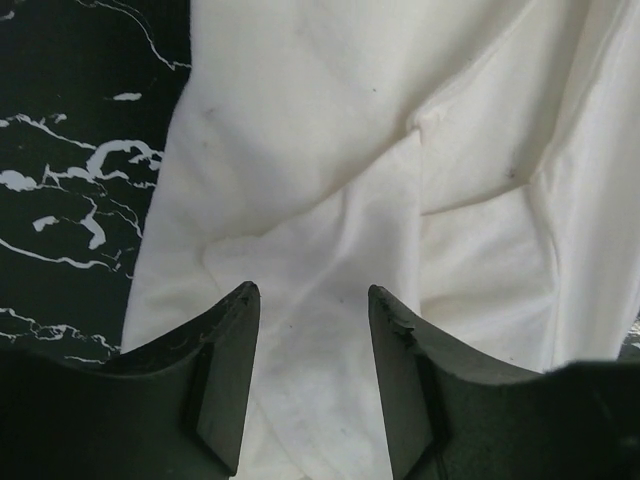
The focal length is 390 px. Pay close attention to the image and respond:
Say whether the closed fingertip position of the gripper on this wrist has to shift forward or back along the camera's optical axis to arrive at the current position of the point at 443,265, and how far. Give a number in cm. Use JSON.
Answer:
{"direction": "forward", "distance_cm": 2.6}

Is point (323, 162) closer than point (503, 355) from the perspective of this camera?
Yes

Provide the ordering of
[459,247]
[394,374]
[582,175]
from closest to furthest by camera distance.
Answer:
[394,374] < [582,175] < [459,247]

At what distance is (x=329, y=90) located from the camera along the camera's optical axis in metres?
0.133

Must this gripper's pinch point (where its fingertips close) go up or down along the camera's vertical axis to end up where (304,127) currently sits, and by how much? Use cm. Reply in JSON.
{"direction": "up", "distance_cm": 6.0}

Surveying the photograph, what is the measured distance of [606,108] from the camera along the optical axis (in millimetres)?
143

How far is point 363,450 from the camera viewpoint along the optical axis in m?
0.199

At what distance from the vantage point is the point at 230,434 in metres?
0.102

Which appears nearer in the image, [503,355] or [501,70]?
[501,70]

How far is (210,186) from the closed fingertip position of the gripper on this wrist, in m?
0.058

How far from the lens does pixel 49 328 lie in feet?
0.632

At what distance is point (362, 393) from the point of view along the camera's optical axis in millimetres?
183

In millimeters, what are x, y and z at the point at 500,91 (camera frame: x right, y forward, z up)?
(68, 147, 58)

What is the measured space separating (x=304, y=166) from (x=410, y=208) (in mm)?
42

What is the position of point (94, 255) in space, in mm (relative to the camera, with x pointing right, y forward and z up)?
(-103, 176, -5)

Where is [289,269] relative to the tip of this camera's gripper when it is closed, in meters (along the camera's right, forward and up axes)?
(-0.012, 0.019, 0.008)

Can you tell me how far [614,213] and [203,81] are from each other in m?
0.174

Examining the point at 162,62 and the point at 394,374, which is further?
the point at 162,62

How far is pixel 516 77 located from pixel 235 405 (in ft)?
0.489

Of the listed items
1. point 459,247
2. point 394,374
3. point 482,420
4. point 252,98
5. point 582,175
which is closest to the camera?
point 482,420

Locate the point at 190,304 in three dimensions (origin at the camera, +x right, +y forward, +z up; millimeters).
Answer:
(-59, 177, -28)

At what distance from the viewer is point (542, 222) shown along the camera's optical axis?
0.160 meters

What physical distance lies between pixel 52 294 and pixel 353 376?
148 millimetres

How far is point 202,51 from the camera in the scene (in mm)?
119

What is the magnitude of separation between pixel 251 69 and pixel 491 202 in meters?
0.108

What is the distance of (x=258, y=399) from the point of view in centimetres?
19.1

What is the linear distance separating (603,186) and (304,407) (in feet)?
0.543
